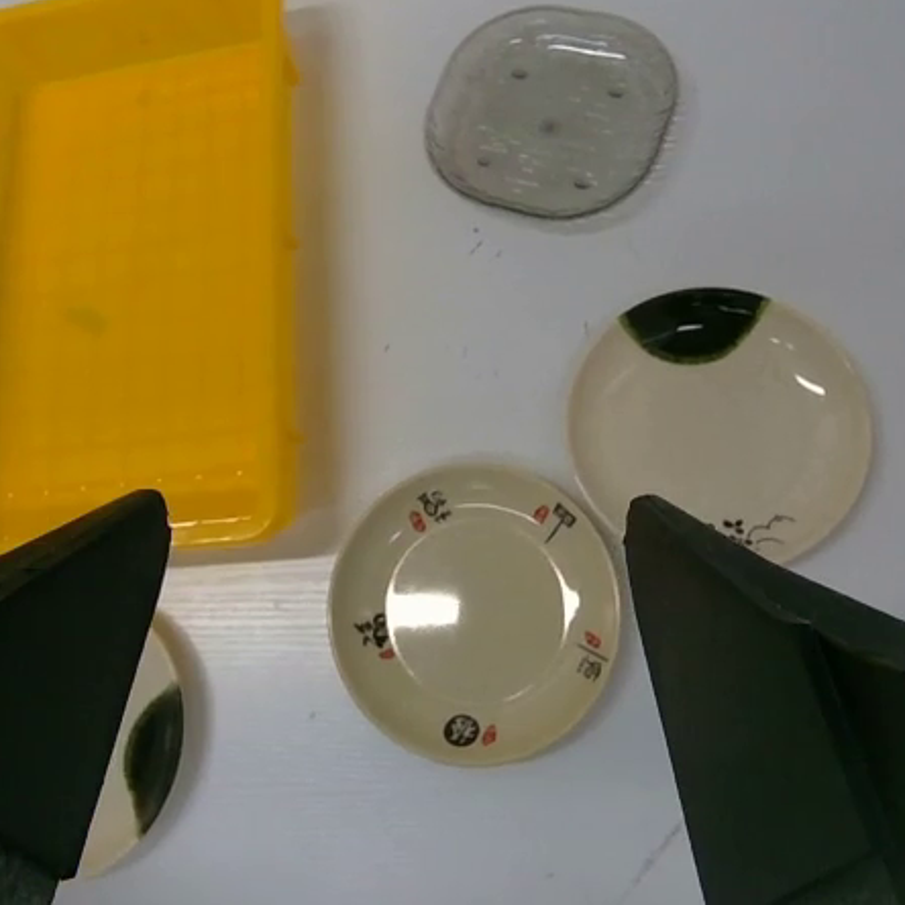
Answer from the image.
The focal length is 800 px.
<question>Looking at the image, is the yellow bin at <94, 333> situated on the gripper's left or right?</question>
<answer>I'm going with left.</answer>
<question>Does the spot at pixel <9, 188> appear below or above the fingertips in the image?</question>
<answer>The spot at pixel <9, 188> appears above the fingertips in the image.</answer>
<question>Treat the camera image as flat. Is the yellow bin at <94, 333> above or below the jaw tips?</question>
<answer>In the camera image, the yellow bin at <94, 333> is above the jaw tips.</answer>
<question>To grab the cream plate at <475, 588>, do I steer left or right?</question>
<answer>That's right.</answer>
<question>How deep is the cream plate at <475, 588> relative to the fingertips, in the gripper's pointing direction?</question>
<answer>Close to 12.2 cm.</answer>
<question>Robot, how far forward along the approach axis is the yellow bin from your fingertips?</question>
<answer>28.9 cm.</answer>
